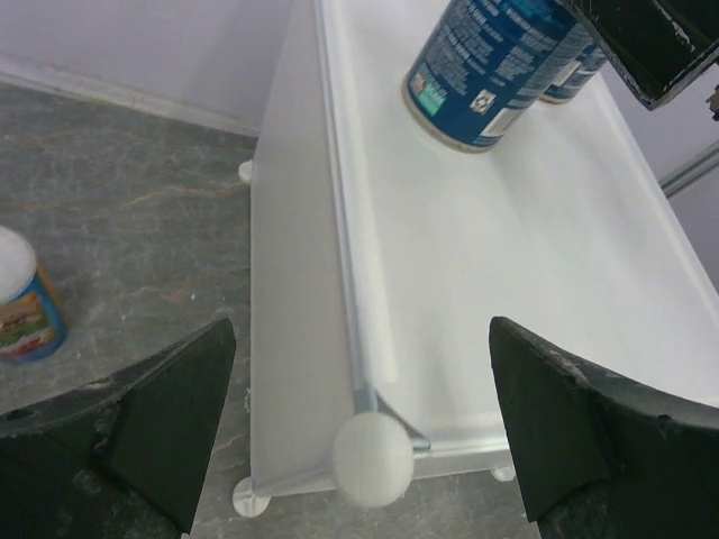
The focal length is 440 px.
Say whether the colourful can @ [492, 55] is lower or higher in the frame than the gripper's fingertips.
The colourful can @ [492, 55] is higher in the frame.

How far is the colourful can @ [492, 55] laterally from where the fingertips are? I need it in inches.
Roughly 3.0 inches to the right for the colourful can @ [492, 55].

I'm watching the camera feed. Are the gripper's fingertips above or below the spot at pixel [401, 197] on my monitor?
In the photo, the gripper's fingertips are below the spot at pixel [401, 197].

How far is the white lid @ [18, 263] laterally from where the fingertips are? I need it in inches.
Roughly 9.9 inches to the left for the white lid @ [18, 263].

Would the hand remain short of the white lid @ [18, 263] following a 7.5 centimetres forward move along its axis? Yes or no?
Yes

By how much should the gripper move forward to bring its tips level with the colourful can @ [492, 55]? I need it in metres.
About 0.172 metres, forward only.

